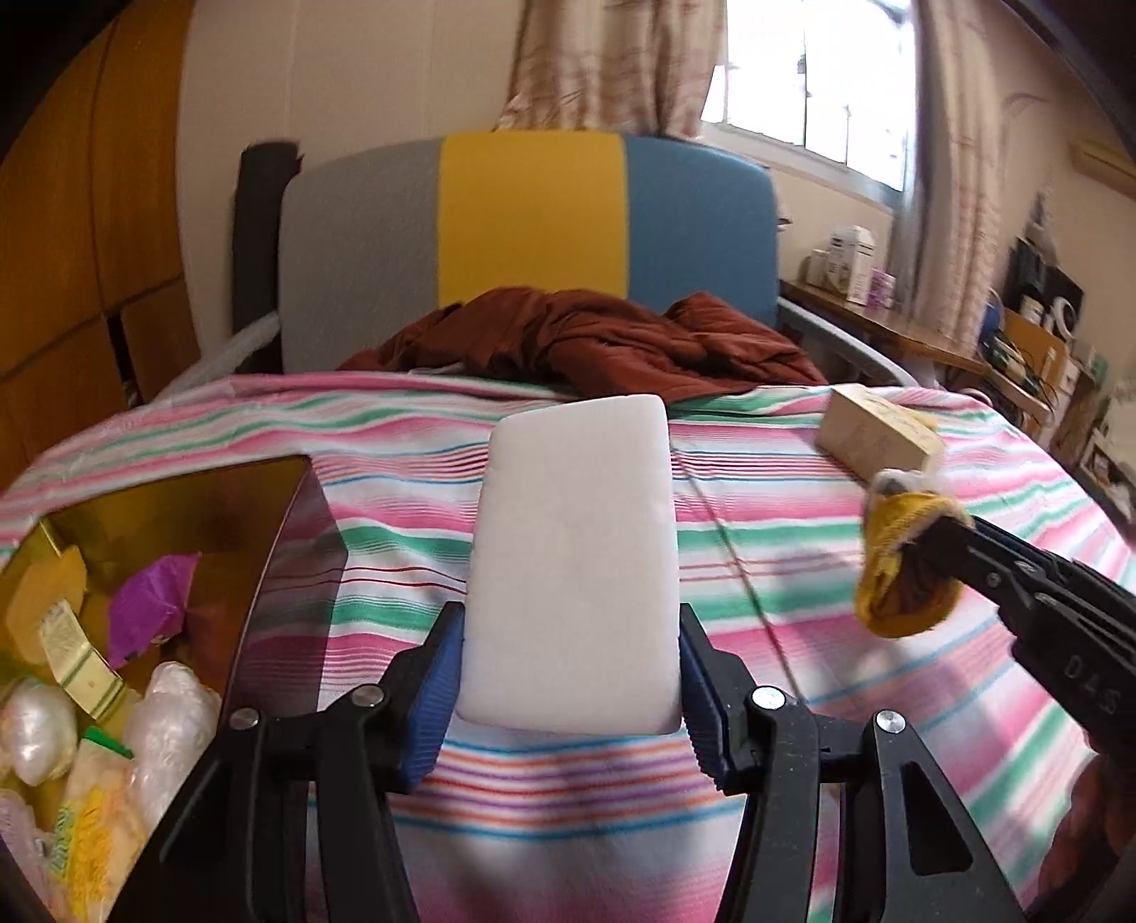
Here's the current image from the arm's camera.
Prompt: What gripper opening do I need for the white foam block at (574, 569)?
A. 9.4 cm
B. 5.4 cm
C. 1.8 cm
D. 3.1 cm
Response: B

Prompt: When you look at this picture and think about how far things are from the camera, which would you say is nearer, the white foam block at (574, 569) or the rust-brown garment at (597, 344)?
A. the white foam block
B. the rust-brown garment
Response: A

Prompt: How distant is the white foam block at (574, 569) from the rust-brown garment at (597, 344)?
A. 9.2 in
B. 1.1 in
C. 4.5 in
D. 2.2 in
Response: A

